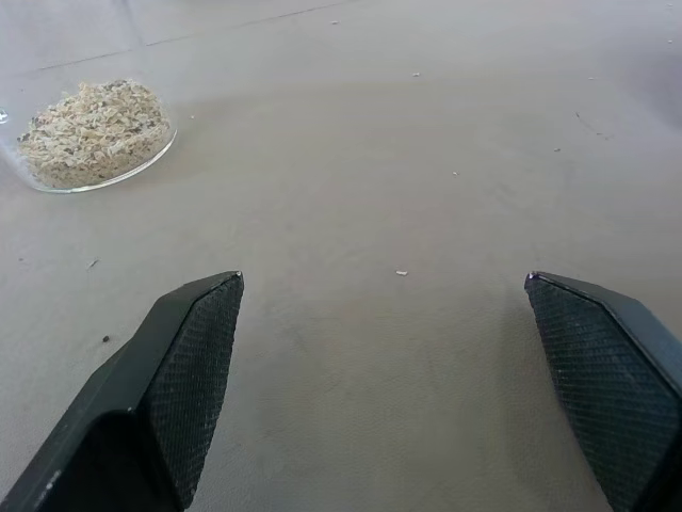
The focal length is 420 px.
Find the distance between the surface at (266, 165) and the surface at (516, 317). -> 101 mm.
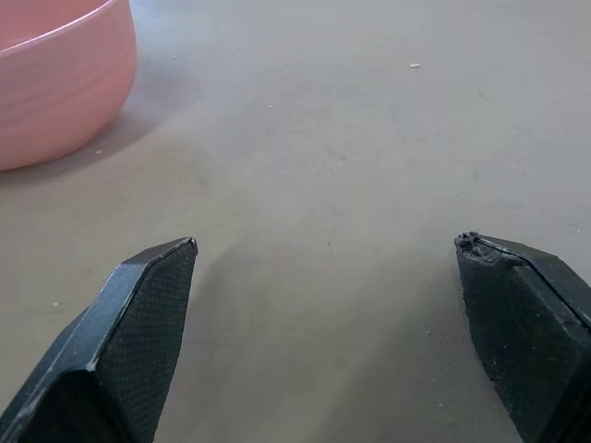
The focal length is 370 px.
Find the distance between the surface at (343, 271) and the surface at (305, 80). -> 114 mm.
